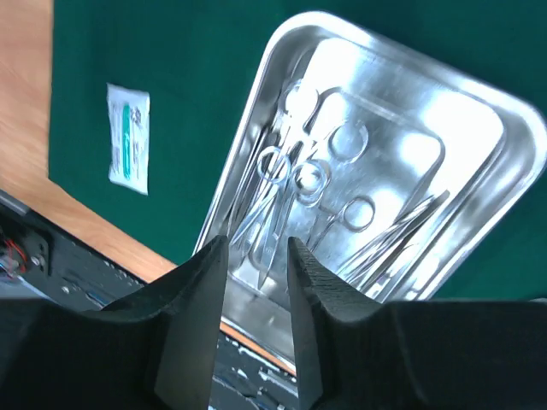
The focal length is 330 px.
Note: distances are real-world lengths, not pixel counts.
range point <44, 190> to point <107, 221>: 97 mm.
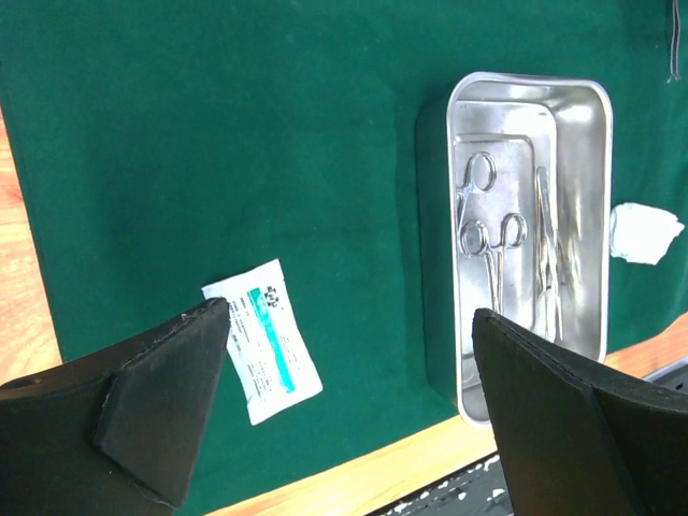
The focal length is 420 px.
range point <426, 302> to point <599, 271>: 153 mm.
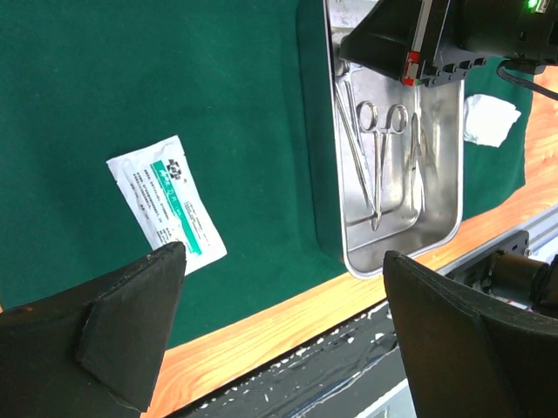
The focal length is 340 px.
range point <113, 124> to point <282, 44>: 136 mm.
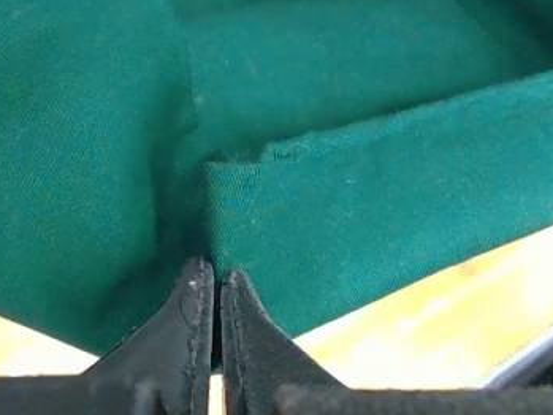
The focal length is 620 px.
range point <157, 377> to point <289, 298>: 79 mm.
